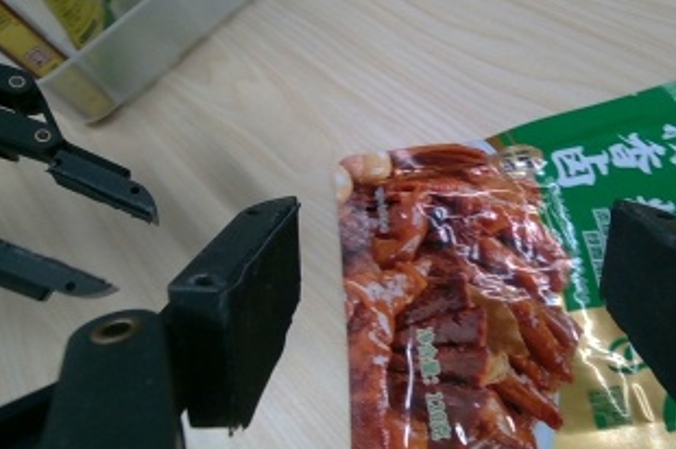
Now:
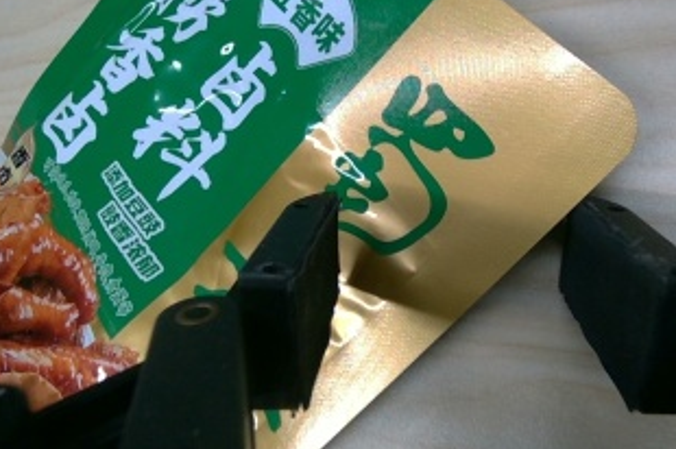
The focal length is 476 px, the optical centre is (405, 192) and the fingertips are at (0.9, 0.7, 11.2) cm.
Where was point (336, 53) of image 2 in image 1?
out of view
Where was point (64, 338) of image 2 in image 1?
[532, 291]
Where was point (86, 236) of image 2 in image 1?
[569, 240]
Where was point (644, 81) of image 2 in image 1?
out of view
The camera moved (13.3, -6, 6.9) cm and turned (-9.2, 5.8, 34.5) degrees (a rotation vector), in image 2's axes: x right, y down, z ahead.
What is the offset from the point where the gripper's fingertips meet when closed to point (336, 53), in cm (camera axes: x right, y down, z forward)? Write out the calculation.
Same point in image 1: out of view, so can't triangulate
Estimated depth ≈ 12.8 cm
Right of the camera = (x - centre x) × depth / focal length = (336 - 405) × 12.8 / 476 = -1.9 cm
Down from the camera = (y - centre y) × depth / focal length = (53 - 192) × 12.8 / 476 = -3.7 cm
Offset = (right, down, depth) - fingertips = (-1.9, -3.7, 12.8) - (0.9, 0.7, 11.2) = (-2.8, -4.4, 1.6) cm
Is that point where the fingertips would close? no
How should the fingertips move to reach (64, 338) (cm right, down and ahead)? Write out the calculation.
Same point in image 1: (532, 291)
Lens distortion: small
Without the rotation = (532, 291) rotated by (9.2, -5.8, -34.5) degrees = (494, 144)
Disparity in x = 494 - 64 = 430 px
Pixels from centre = 494 - 405 = 89 px
Depth = (focal length × move right - pixels from centre × move ahead) / disparity = (476 × 13.3 - 89 × 6.9) / 430 = (6330.8 - 614.1) / 430 = 5716.7 / 430 = 13.3 cm
Right of the camera = (x - centre x) × depth / focal length = (64 - 405) × 13.3 / 476 = -9.5 cm
Down from the camera = (y - centre y) × depth / focal length = (338 - 192) × 13.3 / 476 = 4.1 cm
Offset = (right, down, depth) - fingertips = (-9.5, 4.1, 13.3) - (0.9, 0.7, 11.2) = (-10.4, 3.4, 2.1) cm
Is that point where the fingertips would close? no
